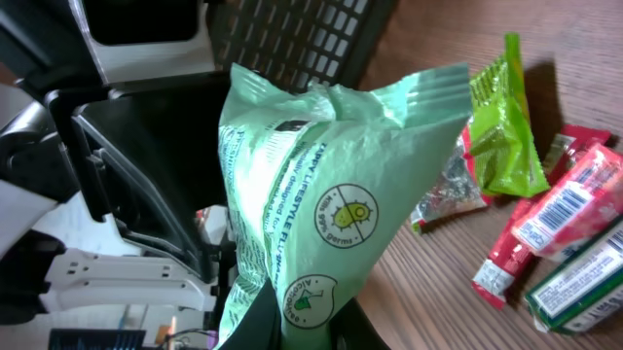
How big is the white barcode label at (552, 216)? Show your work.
True size ≈ 4.4 cm
Opposite edges: (527, 242), (581, 189)
Apparent size = √((581 - 527)² + (242 - 189)²) = 76 px
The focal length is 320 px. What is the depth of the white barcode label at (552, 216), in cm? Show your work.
Depth = focal length × true size / apparent size = 320 × 4.4 / 76 = 18.5 cm
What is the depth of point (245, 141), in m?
0.087
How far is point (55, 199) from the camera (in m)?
0.245
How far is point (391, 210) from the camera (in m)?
0.064
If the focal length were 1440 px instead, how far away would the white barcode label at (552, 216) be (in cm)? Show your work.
Depth = focal length × true size / apparent size = 1440 × 4.4 / 76 = 83.4 cm
